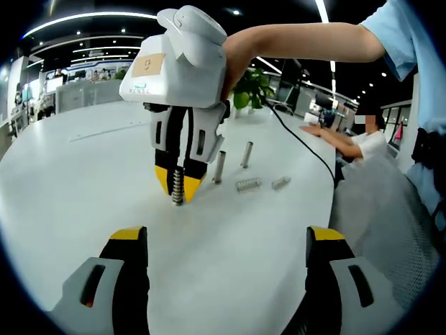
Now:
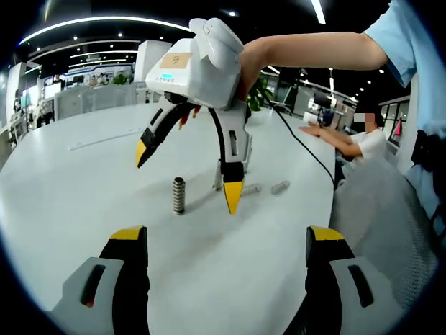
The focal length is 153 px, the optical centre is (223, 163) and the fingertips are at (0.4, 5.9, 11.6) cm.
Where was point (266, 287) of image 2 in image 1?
[265, 284]
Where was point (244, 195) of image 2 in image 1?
[244, 189]
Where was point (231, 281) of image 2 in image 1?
[230, 278]
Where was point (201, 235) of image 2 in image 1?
[201, 229]
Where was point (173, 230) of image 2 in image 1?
[172, 223]
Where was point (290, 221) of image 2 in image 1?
[290, 218]
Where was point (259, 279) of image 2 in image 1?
[258, 275]
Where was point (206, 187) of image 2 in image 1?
[206, 180]
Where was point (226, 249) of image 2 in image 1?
[226, 245]
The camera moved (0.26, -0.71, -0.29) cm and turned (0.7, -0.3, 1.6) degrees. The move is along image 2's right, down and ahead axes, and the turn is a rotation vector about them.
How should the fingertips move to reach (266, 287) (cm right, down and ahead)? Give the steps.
In image 1: (265, 284)
Lens distortion: too large to triangulate
Depth: about 12.2 cm
Right of the camera: about 4.8 cm
Down from the camera: about 13.8 cm
From the fingertips = (right, down, depth) - fingertips = (4.8, 13.8, 12.2) - (0.4, 5.9, 11.6) = (4.4, 7.9, 0.6) cm
Between the fingers? no
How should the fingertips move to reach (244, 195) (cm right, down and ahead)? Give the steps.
In image 1: (244, 189)
Lens distortion: small
Corrected for the turn = (244, 189) rotated by (-0.7, 0.3, -1.6) degrees = (246, 190)
Shift in y = 190 - 195 = -5 px, too small to triangulate
Depth: about 26.5 cm
Right of the camera: about 3.7 cm
Down from the camera: about 5.7 cm
From the fingertips = (right, down, depth) - fingertips = (3.7, 5.7, 26.5) - (0.4, 5.9, 11.6) = (3.3, -0.2, 14.9) cm
Between the fingers? no
